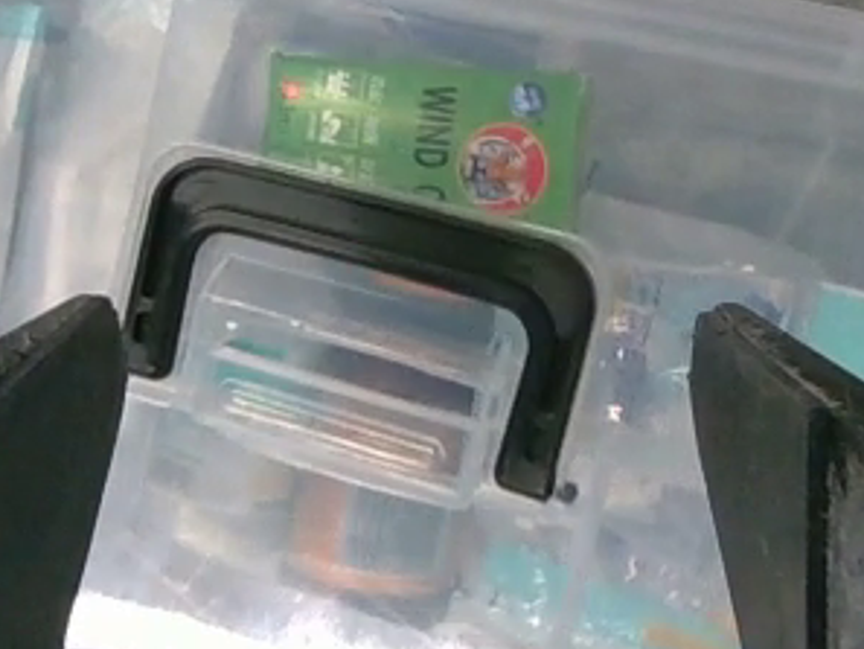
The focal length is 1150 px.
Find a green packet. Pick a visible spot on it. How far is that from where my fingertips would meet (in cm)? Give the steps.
Where the fingertips would meet: at (425, 313), depth ≈ 14.9 cm
Green packet: at (464, 135), depth ≈ 19.1 cm
Forward = object depth − fingertip depth = 19.1 − 14.9 = 4.2 cm
Right of the fingertips ≈ 0.5 cm
Down from the fingertips ≈ -2.5 cm
Straight-line distance = √(forward² + right² + down²) = √(4.2² + 0.5² + (-2.5)²) = 4.9 cm
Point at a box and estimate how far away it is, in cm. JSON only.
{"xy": [405, 635], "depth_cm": 19.2}
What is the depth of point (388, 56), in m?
0.20
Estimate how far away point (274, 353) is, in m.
0.19
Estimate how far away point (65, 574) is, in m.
0.13
